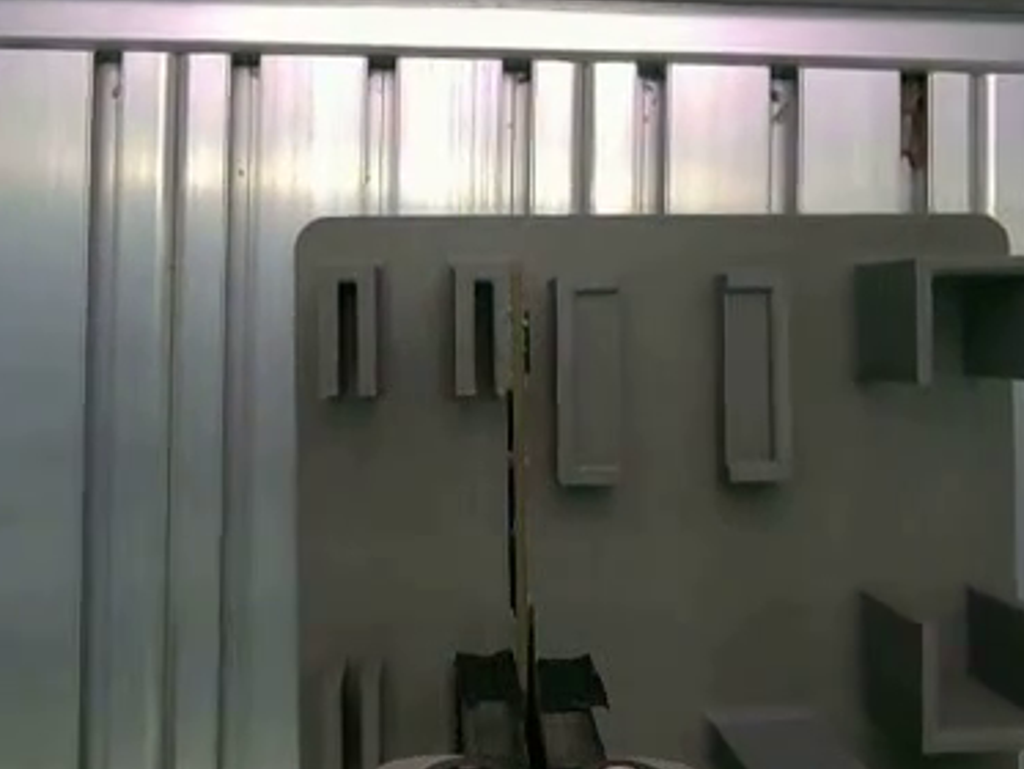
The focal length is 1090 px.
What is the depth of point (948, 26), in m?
0.325
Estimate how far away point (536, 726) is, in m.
0.137
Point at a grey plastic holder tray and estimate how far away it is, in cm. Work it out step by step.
Position in the image: (761, 517)
Endpoints: (300, 528), (1011, 528)
Size in the image = 1011 - 300 = 711 px
Real size ~ 20.5 cm
Distance from the camera = focal length * real size / size in the image = 1090 * 20.5 / 711 = 31.4 cm
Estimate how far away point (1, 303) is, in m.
0.315
